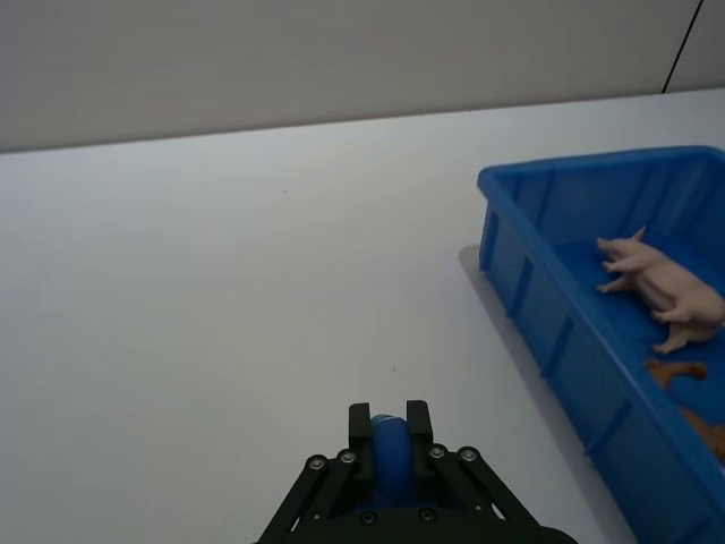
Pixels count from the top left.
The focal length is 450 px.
the box at (544, 330) depth - 9.6 in
the pink doll at (670, 290) distance from the box at (544, 330) - 3.4 in
estimated depth of the pink doll at (670, 290) - 10.3 in
the spot at pixel (414, 74) camera depth - 19.7 in
the spot at pixel (708, 290) camera depth - 10.0 in
the spot at pixel (343, 176) depth - 16.2 in
